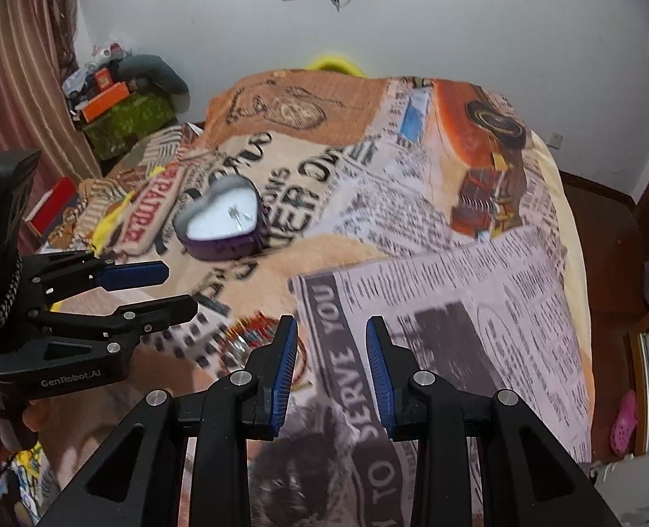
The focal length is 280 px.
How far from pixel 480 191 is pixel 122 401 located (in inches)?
20.47

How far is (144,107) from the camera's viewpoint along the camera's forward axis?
1.18 meters

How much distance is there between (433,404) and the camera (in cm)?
6.7

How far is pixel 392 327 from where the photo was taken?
0.671 feet

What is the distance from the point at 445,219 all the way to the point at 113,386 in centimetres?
34.7

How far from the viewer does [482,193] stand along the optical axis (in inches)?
15.61

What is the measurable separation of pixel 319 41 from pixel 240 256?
127.0cm

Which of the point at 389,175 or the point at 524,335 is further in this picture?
the point at 389,175

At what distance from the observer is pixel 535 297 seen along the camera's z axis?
22.8 centimetres

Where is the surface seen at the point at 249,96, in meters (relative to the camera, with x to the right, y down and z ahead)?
(-0.168, -0.367, 0.526)

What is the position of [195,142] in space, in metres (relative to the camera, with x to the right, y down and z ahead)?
(-0.274, -0.256, 0.512)

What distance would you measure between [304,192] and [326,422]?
0.805 ft

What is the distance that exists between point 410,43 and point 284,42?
0.60 metres

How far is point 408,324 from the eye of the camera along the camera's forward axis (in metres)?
0.21

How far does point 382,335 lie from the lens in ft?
0.35

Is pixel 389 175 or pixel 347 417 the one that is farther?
pixel 389 175

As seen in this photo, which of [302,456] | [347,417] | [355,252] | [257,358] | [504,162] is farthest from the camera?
[504,162]

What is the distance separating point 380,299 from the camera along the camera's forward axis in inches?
8.71

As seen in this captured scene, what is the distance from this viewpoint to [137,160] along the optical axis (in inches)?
35.00

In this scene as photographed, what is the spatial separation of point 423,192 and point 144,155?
1.06 meters

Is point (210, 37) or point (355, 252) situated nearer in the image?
point (355, 252)

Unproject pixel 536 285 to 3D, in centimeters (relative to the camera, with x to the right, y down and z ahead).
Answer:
(22.5, 2.5, 23.6)

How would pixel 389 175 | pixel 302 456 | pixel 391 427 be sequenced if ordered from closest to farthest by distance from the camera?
pixel 391 427, pixel 302 456, pixel 389 175
